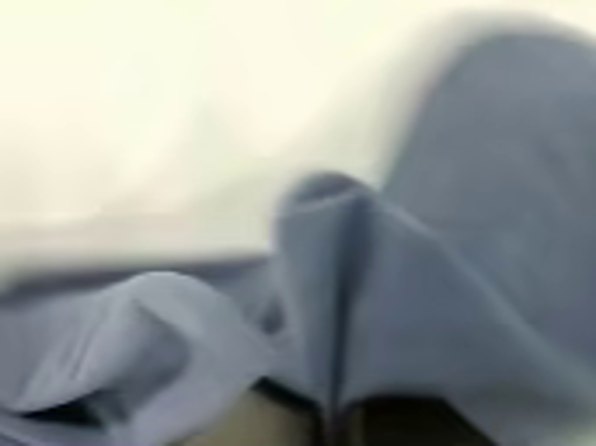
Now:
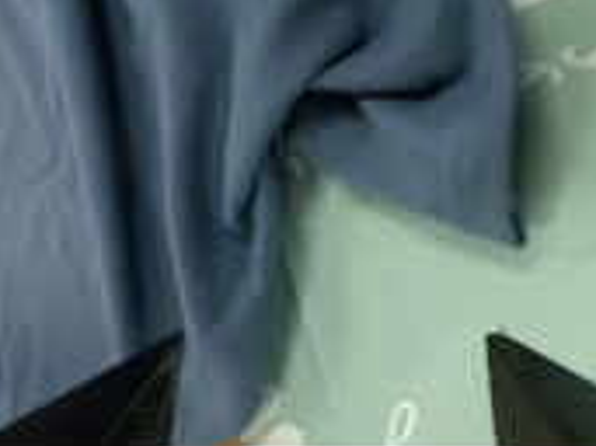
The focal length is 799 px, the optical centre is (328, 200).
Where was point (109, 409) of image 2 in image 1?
on the gripper
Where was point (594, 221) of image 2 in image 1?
out of view
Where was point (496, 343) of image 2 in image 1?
on the gripper
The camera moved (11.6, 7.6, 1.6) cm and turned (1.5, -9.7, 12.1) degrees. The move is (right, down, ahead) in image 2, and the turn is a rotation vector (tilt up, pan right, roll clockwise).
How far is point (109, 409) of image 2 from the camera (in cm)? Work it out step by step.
In image 1: it moves with the camera, so can't triangulate
Depth by eye ≈ 14.7 cm
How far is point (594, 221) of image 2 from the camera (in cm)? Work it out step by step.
In image 1: out of view, so can't triangulate
Depth by eye ≈ 22.8 cm
